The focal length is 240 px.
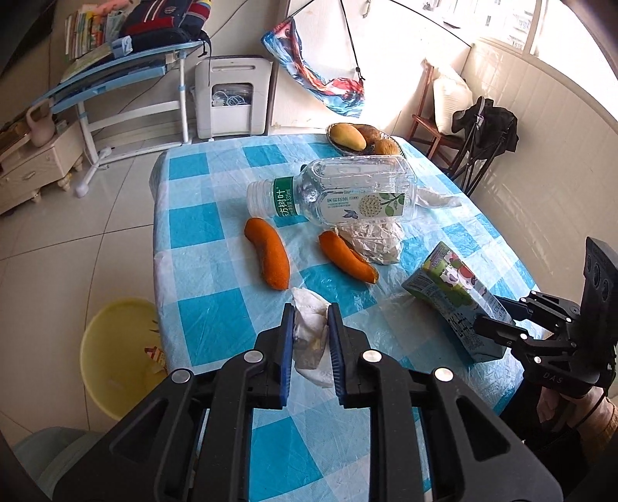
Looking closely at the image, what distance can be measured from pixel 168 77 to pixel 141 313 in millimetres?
1214

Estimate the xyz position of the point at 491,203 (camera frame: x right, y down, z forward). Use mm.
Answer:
(1177, -299, 1162)

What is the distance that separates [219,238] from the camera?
22.3 cm

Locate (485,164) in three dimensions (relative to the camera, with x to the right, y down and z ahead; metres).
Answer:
(1.021, -0.493, 1.017)

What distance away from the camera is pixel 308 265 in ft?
0.733

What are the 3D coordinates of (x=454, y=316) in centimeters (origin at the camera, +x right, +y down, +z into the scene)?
(13.4, 6.0, 18.1)

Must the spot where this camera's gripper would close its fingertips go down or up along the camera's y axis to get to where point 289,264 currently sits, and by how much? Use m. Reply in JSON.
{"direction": "up", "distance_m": 0.022}

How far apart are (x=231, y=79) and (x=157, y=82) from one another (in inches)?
18.16

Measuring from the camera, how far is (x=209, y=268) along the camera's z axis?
200 millimetres

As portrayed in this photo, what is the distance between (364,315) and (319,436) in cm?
11.1

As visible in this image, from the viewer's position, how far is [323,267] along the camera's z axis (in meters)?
0.225

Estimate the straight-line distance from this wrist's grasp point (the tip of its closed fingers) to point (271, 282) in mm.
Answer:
69

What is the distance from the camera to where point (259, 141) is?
1.143 ft

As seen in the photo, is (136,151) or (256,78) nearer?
(256,78)

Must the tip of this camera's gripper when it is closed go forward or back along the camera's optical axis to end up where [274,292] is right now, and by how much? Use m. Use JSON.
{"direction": "forward", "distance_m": 0.069}

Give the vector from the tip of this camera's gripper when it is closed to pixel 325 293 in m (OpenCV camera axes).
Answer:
(0.016, 0.003, 0.077)

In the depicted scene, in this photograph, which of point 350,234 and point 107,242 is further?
point 107,242

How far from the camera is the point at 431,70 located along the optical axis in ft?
3.156

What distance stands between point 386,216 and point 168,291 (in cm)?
20.7

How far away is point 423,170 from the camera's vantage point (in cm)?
40.1

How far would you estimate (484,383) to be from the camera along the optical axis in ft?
0.539

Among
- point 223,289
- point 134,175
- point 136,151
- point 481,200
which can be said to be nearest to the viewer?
point 223,289

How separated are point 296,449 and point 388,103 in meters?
1.523

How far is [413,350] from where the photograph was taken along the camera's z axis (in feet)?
0.607

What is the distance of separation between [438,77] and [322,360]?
5.233 ft

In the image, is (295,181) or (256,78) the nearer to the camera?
(295,181)

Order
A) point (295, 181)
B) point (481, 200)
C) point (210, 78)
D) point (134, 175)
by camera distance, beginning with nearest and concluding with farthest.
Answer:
point (295, 181) < point (210, 78) < point (134, 175) < point (481, 200)
